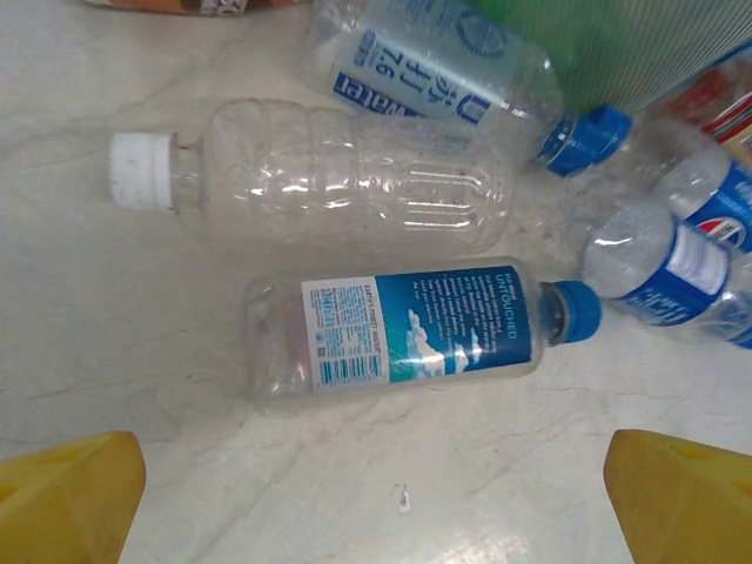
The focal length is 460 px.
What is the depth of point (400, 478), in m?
0.21
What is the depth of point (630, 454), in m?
0.09
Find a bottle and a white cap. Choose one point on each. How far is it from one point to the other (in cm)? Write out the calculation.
Bottle: at (364, 331), depth: about 16.6 cm
White cap: at (139, 155), depth: about 16.5 cm
Gap across the image: about 10.3 cm
Depth gap = 16.6 - 16.5 = 0.1 cm
Total distance = sqrt(gap across the image^2 + depth gap^2) = sqrt(10.3^2 + 0.1^2) = 10.3 cm
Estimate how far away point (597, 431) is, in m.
0.25
